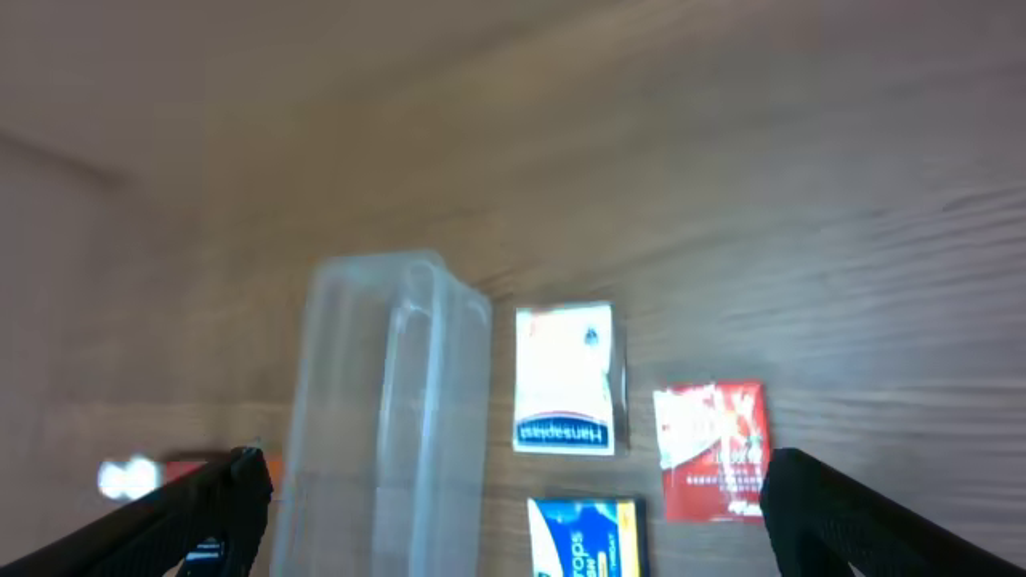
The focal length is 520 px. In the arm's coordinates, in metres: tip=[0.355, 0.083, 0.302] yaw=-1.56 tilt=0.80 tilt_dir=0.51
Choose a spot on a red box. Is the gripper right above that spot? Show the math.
Red box: pixel (710, 415)
Where the gripper would land: (700, 437)
Offset right in the image ≈ 0.007 m
Offset up in the image ≈ 0.015 m
Image right, in the arm's axes = (cos(yaw), sin(yaw)) = (cos(-1.56), sin(-1.56)) = (0.011, -1.000)
Image up, in the arm's axes = (-sin(yaw), cos(yaw)) = (1.000, 0.011)
Move = offset right × image right + offset up × image up = 0.007 × (0.011, -1.000) + 0.015 × (1.000, 0.011) = (0.015, -0.007) m
New position = tip + move = (0.355, 0.083) + (0.015, -0.007) = (0.370, 0.076) m
Distance to move = √(0.015² + (-0.007)²) = 0.017 m
Lined up (within 0.02 m)? 0.017 < 0.02, so yes
